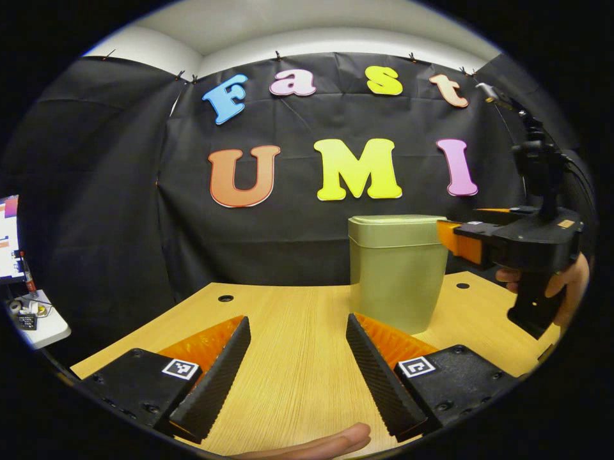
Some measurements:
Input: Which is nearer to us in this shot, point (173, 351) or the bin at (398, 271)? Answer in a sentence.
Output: Between point (173, 351) and the bin at (398, 271), the one more in the foreground is point (173, 351).
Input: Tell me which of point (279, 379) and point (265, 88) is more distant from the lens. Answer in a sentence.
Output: Of the pair point (279, 379) and point (265, 88), the one farther out is point (265, 88).
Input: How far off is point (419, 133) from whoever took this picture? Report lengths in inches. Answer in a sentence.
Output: In this image, the depth of point (419, 133) is roughly 29 inches.
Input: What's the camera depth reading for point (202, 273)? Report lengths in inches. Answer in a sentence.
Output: The depth at point (202, 273) is 32 inches.
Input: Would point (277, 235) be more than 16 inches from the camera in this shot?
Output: yes
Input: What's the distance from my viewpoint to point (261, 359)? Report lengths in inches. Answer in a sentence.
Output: The depth at point (261, 359) is 13 inches.
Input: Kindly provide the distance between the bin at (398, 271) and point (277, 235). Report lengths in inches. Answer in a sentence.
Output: As the crow flies, the bin at (398, 271) to point (277, 235) is 22 inches.
